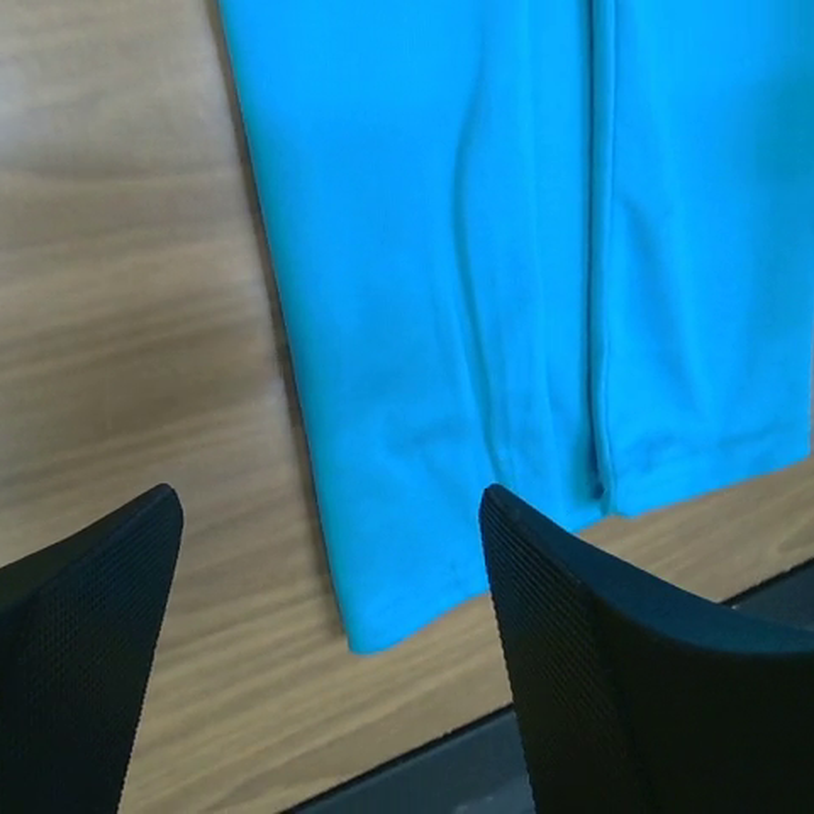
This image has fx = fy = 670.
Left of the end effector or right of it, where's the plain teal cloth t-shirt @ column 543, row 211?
right
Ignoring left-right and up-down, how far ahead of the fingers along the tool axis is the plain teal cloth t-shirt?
approx. 111 millimeters
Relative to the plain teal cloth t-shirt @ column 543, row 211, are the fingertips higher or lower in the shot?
lower
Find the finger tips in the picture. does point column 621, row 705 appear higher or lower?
lower
